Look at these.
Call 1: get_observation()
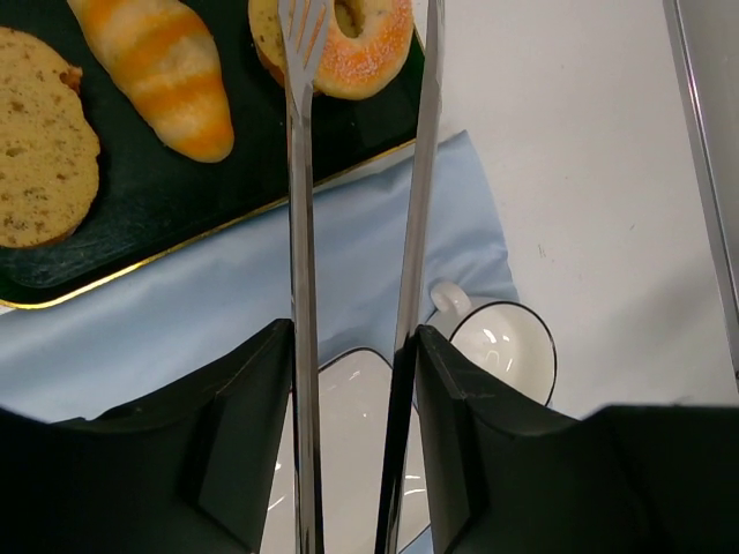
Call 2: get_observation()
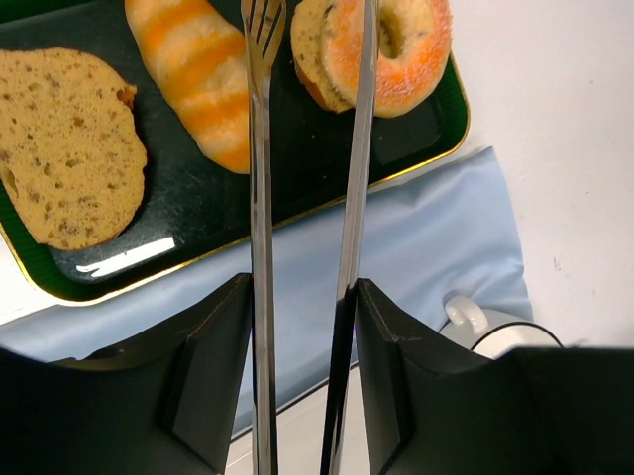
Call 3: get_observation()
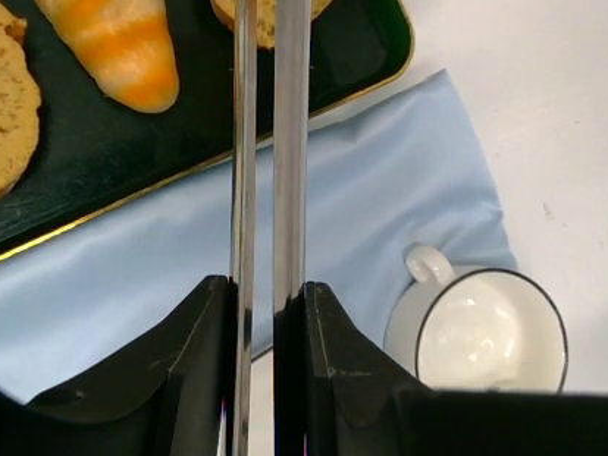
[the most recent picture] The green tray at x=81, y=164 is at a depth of 32.3 centimetres.
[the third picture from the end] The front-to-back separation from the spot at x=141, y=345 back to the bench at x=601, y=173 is 15.6 centimetres.
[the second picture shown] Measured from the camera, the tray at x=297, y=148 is 27.5 centimetres away.
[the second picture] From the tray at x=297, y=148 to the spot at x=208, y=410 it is 21.2 centimetres.
